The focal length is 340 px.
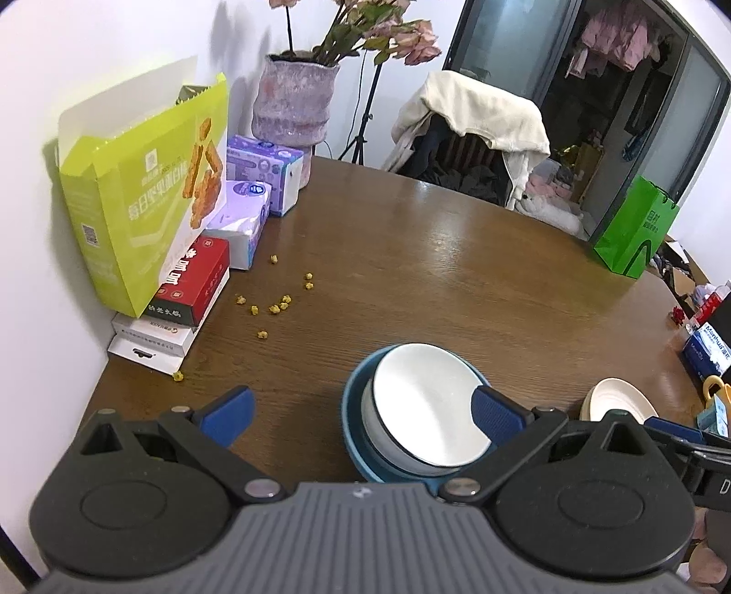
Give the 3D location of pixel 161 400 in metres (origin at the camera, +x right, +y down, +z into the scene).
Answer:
(-0.201, 0.095, 0.286)

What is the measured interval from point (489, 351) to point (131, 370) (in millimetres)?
440

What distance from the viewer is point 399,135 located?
140.2cm

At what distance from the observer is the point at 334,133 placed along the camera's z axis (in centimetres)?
167.4

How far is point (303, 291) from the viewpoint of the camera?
434 millimetres

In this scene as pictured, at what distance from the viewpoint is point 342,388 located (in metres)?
0.352

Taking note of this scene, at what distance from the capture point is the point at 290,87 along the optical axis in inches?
17.52

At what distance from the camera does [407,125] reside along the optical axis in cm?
130.5

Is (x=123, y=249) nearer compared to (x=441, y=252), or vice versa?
(x=123, y=249)

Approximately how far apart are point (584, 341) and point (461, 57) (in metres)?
1.867

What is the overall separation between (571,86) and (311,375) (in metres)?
4.229

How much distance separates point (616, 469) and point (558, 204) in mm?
3889

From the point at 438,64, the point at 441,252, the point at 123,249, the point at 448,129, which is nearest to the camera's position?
the point at 123,249

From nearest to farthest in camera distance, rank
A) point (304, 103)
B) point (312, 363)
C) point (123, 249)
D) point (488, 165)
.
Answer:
point (123, 249), point (312, 363), point (304, 103), point (488, 165)

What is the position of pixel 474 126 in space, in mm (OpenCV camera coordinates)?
(481, -772, 1286)

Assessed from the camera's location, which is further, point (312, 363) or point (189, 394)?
point (312, 363)

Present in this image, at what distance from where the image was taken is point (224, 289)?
0.406 meters

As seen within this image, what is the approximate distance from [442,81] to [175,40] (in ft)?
4.049

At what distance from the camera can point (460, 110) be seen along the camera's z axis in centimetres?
122.9

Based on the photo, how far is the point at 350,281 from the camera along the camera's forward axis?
469 mm

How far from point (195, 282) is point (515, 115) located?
4.830ft

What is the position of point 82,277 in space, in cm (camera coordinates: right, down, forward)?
(-25.7, -2.4, 23.2)
